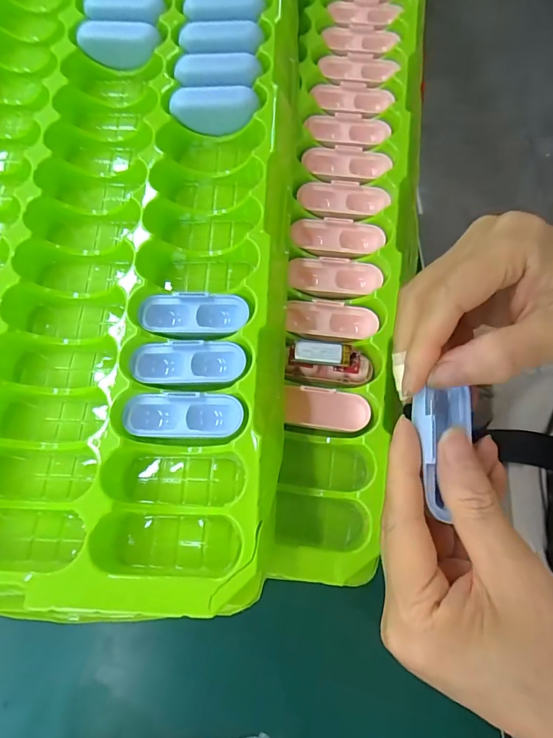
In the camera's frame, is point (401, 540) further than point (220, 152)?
No

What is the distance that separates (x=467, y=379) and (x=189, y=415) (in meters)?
0.14

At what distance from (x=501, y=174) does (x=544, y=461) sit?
1202mm

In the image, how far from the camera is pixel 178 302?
0.25 metres

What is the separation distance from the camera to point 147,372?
0.798 ft

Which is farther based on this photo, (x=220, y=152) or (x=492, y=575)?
(x=220, y=152)

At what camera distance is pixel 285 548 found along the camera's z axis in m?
0.22

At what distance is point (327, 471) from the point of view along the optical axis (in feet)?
0.85

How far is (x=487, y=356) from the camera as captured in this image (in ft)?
0.56

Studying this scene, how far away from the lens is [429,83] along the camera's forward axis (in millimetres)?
1308

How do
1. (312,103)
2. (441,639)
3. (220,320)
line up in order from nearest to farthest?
(441,639), (220,320), (312,103)

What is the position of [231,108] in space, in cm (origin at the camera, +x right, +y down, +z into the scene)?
(-3.0, -17.5, 28.6)

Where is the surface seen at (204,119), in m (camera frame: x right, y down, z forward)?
(-0.049, -0.171, 0.292)

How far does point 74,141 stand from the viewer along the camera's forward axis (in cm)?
30.0

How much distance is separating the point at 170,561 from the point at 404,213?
26.2 centimetres

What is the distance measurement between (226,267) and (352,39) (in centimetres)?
23.6

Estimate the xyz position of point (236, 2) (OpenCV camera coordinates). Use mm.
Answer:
(-29, -264, 307)

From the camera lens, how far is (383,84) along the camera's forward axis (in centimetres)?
33.2

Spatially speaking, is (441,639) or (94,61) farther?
(94,61)

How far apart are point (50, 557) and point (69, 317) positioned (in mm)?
140

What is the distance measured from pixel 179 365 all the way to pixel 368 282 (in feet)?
0.45

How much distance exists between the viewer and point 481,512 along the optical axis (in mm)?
162

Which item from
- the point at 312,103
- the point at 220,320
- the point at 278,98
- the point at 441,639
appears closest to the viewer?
the point at 441,639
